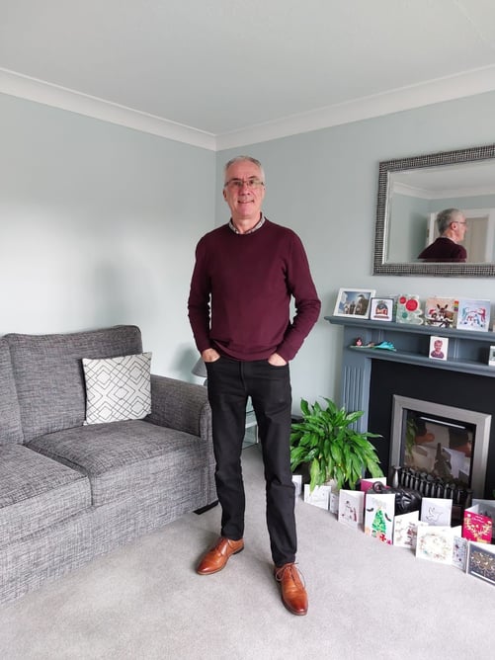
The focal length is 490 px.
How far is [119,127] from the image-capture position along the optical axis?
3174 mm

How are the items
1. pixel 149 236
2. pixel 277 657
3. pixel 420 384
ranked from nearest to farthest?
1. pixel 277 657
2. pixel 420 384
3. pixel 149 236

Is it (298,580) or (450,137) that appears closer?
(298,580)

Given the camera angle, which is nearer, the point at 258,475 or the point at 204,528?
the point at 204,528

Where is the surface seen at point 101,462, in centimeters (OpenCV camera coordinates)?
(-64, 58, 216)

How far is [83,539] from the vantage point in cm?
207

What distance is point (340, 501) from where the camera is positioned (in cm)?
256

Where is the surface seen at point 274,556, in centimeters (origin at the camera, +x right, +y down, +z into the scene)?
(11, 93, 203)

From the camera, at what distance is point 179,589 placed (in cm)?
198

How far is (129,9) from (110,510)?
6.76 ft

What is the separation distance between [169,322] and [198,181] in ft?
3.55

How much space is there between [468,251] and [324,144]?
3.86 ft

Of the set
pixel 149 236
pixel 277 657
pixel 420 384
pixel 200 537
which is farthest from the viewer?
pixel 149 236

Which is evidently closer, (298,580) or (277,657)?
(277,657)

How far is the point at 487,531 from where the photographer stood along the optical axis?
2248 mm

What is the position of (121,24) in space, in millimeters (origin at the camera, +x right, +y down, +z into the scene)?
(-525, -1271, 2057)

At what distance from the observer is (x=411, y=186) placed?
9.16 feet

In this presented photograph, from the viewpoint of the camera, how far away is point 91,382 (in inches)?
106

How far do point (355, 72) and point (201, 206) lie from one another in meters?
1.59

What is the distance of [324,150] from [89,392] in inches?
81.3

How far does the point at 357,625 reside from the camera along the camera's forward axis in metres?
1.80

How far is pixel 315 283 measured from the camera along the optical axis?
128 inches

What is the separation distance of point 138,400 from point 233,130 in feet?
6.68
